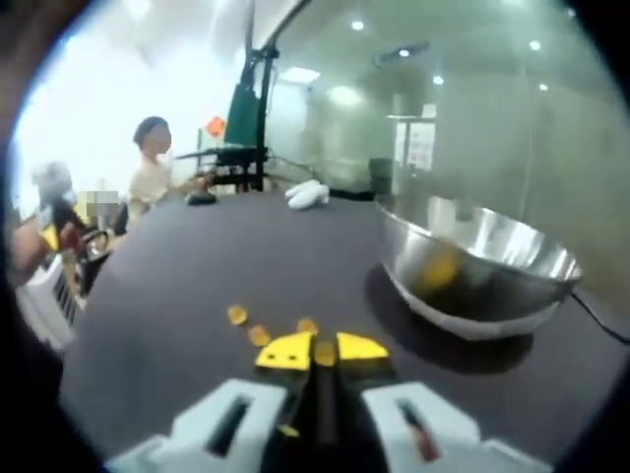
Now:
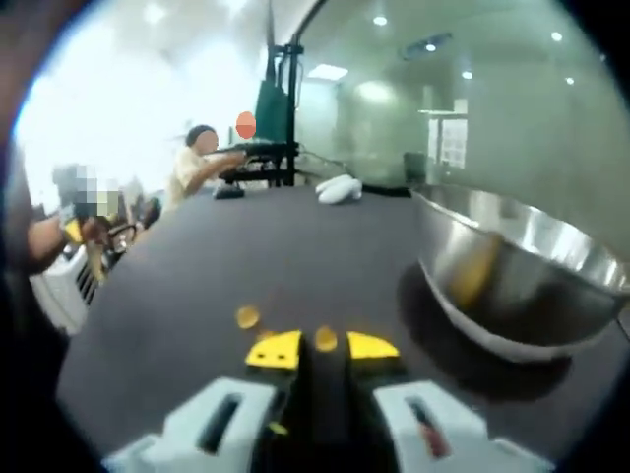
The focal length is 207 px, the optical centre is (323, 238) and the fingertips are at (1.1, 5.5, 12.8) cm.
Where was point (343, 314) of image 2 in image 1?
[318, 310]
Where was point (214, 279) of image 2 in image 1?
[199, 283]
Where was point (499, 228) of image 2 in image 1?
[452, 233]
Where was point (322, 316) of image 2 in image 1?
[300, 312]
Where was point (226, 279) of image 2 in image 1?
[211, 283]
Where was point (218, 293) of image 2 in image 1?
[205, 296]
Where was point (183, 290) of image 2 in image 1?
[172, 295]
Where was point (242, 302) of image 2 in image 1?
[229, 303]
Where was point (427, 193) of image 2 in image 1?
[388, 204]
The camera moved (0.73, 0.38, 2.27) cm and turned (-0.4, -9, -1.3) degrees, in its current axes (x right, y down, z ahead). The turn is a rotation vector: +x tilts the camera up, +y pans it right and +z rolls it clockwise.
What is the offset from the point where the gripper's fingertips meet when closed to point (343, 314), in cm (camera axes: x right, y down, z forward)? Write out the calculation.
In image 1: (318, 310)
Lens distortion: small
Corrected for the turn = (318, 310) rotated by (0.4, 9, 1.3) degrees = (349, 309)
Disparity in x = 349 - 343 = 6 px, too small to triangulate
Depth ~ 14.9 cm
Right of the camera ~ 1.5 cm
Down from the camera ~ 5.8 cm
Offset = (right, down, depth) - fingertips = (1.5, 5.8, 14.9) - (1.1, 5.5, 12.8) = (0.4, 0.3, 2.1) cm
If I closed now, would that point be between the fingertips? no
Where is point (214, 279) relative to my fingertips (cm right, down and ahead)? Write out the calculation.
In image 1: (199, 283)
Lens distortion: too large to triangulate
Depth ~ 18.4 cm
Right of the camera ~ -10.9 cm
Down from the camera ~ 4.1 cm
Offset = (right, down, depth) - fingertips = (-10.9, 4.1, 18.4) - (1.1, 5.5, 12.8) = (-12.0, -1.4, 5.6) cm
If I closed now, would that point be between the fingertips? no
